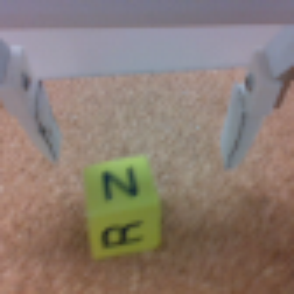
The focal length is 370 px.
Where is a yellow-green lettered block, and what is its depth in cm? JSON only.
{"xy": [124, 208], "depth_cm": 17.0}
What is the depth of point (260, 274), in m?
0.182
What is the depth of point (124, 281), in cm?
18.2
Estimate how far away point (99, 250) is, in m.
0.185
